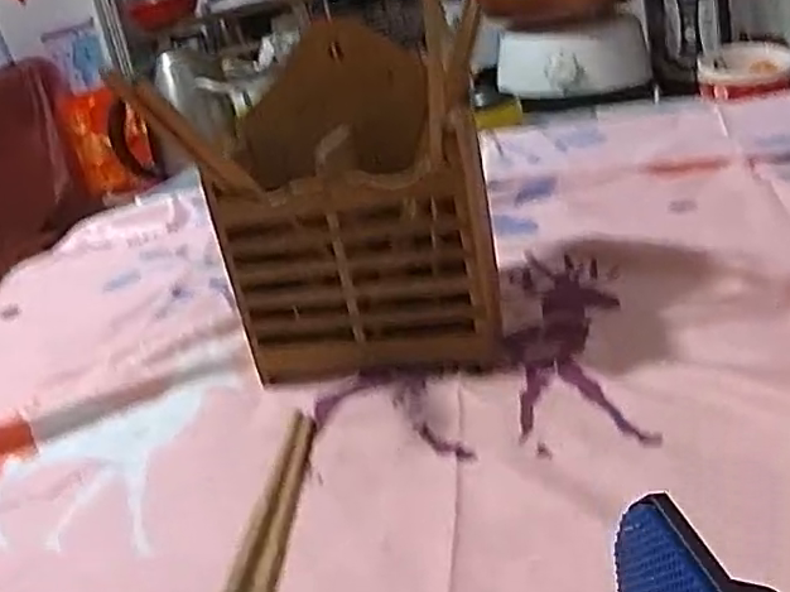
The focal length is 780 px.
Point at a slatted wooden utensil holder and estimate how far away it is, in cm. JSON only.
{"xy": [346, 205], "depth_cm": 40.6}
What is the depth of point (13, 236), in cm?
213.0
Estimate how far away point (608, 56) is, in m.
0.948
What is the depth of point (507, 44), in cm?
102.7
